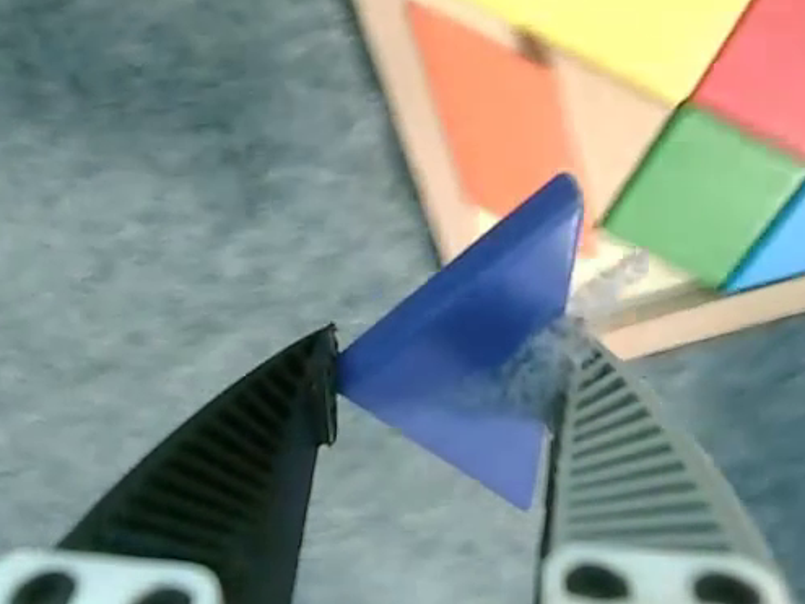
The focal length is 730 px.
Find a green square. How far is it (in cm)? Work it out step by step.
Location: (709, 188)
Opposite edges: (665, 259), (746, 135)
Apparent size = √((746 - 665)² + (259 - 135)²) = 148 px
Actual size ≈ 3.3 cm
Depth = focal length × actual size / apparent size = 730 × 3.3 / 148 = 16.3 cm
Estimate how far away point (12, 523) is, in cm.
23.8
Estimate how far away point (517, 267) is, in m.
0.114
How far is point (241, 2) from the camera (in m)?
0.170
